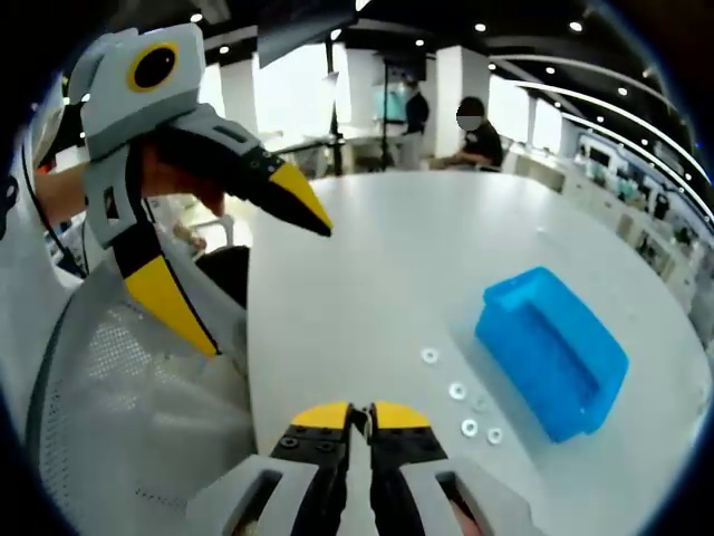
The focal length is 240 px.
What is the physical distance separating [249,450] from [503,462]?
0.209 m

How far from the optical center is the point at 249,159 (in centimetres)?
10.9

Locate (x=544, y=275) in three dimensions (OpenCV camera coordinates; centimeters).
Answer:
(22.1, -1.3, 22.1)

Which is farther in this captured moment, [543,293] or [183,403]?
[543,293]

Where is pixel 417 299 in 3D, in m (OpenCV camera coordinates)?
(0.067, 0.016, 0.271)

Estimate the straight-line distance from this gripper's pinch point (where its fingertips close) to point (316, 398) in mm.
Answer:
79

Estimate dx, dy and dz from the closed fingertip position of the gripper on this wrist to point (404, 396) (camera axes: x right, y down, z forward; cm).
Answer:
(3.3, 3.2, 5.9)

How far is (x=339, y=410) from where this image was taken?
92mm

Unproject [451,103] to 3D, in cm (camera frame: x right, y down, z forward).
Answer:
(125.8, -253.1, 238.3)

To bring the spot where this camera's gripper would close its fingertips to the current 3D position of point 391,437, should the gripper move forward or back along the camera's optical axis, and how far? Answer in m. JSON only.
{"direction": "back", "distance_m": 0.054}

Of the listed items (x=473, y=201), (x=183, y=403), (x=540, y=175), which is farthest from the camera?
(x=540, y=175)

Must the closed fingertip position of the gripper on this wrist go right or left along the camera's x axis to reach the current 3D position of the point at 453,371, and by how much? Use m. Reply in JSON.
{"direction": "right", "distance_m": 0.082}

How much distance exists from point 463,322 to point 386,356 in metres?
0.097

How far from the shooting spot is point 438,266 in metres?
0.319

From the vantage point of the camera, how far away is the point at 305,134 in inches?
28.98

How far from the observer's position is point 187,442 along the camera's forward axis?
130 millimetres

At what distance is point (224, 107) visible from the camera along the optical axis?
81.70 inches

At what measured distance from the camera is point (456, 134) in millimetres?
2595

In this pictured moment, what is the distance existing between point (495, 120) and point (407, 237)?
14.111 ft

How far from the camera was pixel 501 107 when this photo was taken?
8.661 feet

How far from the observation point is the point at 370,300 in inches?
10.69

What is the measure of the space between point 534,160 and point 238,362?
10.263 feet

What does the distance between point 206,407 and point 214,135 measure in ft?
0.700

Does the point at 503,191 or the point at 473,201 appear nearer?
the point at 473,201

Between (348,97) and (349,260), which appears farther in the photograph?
(348,97)

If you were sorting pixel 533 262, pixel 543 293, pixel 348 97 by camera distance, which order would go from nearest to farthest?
1. pixel 543 293
2. pixel 533 262
3. pixel 348 97

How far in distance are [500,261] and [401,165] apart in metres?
1.920
